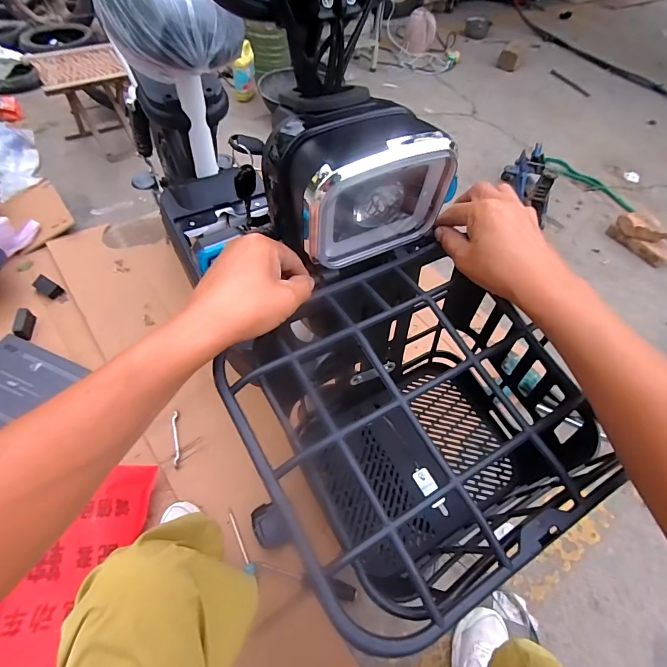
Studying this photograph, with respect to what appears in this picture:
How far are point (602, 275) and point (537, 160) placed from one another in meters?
0.54

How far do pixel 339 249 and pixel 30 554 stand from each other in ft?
1.03

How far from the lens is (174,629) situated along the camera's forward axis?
380 mm

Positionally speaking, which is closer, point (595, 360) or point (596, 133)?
point (595, 360)

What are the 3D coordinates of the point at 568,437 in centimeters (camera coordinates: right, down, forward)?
(25.9, 11.5, 44.7)

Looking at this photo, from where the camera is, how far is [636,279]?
1.38 m

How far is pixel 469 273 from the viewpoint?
1.145 feet

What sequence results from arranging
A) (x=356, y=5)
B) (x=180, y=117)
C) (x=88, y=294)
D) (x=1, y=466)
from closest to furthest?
1. (x=1, y=466)
2. (x=356, y=5)
3. (x=180, y=117)
4. (x=88, y=294)

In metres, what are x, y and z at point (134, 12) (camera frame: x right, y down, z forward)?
(-0.295, -0.476, 0.602)

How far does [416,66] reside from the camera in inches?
87.93

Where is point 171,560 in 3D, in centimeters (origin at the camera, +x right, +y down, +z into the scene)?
(-16.5, 23.1, 41.3)

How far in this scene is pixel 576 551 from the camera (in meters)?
0.88

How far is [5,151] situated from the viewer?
148.5 cm

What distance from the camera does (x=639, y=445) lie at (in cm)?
25.8

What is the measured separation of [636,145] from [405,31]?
4.442ft

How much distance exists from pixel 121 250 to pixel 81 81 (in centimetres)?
62.3

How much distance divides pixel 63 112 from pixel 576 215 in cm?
223.8

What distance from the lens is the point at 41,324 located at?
1.16 metres

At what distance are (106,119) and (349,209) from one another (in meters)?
1.71

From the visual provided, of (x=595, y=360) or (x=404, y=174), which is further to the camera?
(x=404, y=174)

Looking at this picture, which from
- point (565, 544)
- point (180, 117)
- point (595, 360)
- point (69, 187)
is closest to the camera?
point (595, 360)

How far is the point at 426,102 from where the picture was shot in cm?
214.8

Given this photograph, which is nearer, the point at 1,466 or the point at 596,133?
the point at 1,466
